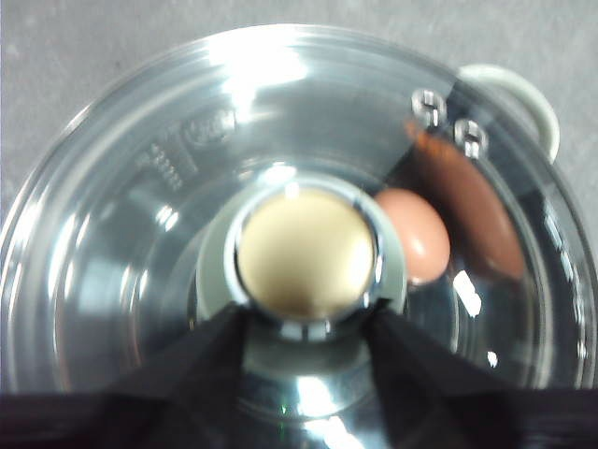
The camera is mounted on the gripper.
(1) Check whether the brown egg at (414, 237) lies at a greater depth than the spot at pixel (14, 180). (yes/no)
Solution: no
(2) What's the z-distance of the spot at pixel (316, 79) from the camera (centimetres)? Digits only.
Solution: 21.6
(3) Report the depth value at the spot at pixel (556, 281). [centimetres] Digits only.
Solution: 18.7
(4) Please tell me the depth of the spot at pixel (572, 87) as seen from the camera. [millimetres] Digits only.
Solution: 375
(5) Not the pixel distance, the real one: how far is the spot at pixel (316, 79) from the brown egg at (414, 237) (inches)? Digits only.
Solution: 3.8
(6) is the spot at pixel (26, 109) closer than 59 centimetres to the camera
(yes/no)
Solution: yes
